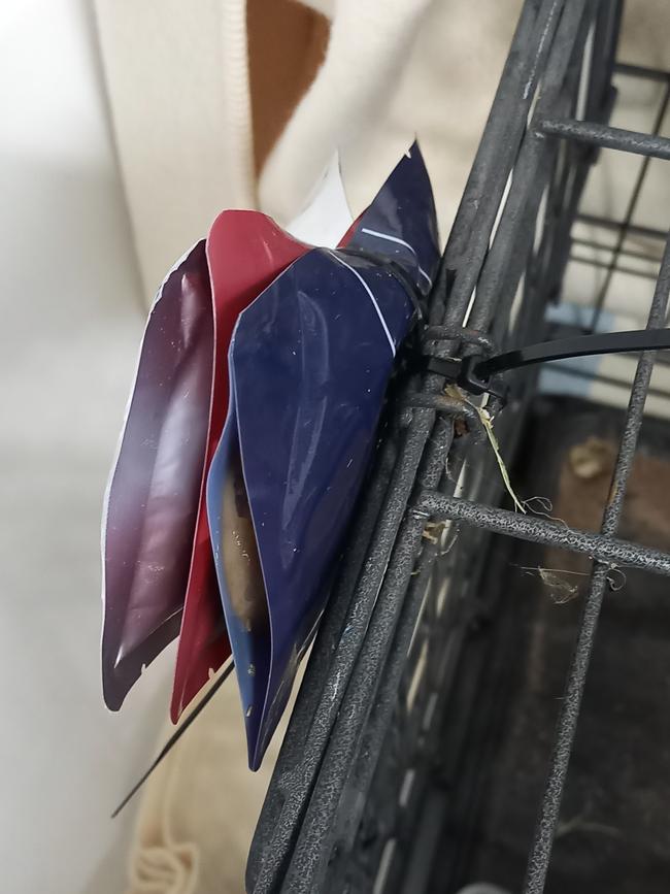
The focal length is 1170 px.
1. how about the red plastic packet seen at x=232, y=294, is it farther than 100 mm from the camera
Yes.
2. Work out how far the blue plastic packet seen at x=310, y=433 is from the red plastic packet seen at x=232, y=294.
Approximately 31 mm.
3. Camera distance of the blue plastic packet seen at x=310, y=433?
Approximately 233 mm.
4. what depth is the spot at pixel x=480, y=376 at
Approximately 252 mm.
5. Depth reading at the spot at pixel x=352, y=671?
Approximately 234 mm.
